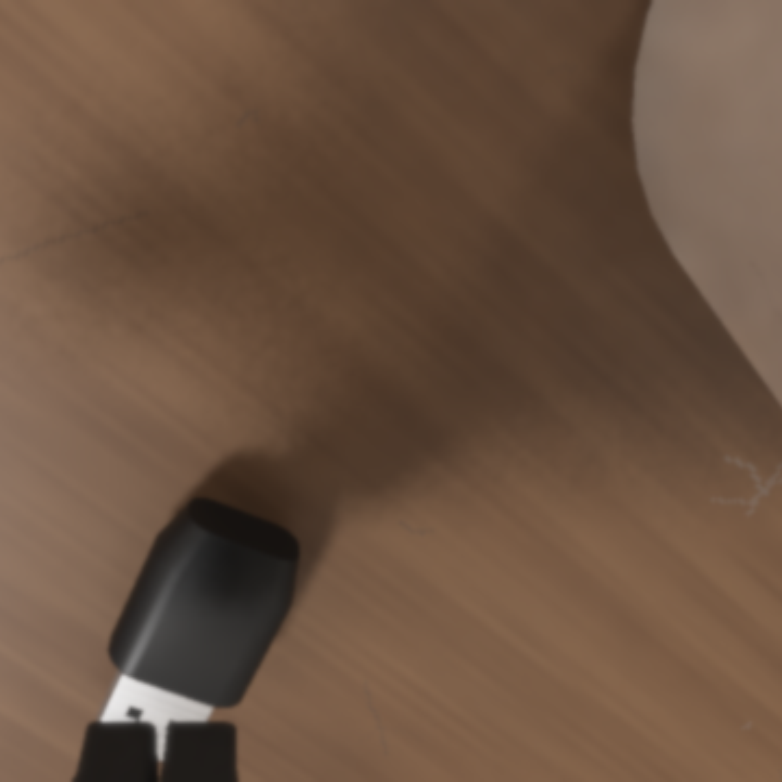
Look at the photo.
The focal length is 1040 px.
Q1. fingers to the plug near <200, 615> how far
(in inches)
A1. 0.7 in

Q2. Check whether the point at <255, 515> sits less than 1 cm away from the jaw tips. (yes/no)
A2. no

